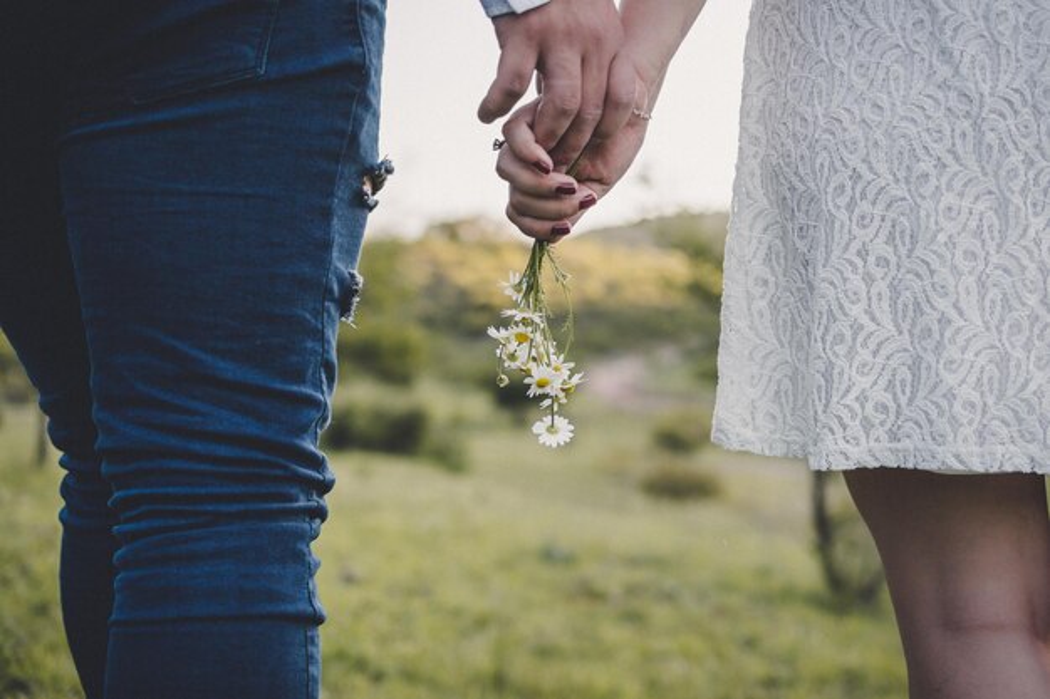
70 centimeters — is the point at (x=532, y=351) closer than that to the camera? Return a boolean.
False
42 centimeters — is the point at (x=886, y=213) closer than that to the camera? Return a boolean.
False
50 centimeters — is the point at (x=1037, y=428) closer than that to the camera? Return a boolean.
False
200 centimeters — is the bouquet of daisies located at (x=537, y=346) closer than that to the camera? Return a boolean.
True
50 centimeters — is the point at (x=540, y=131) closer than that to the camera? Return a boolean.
False
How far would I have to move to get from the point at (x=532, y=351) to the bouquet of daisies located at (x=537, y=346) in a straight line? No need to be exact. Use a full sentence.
From the point at (x=532, y=351) to the bouquet of daisies located at (x=537, y=346) it is 0.01 meters.
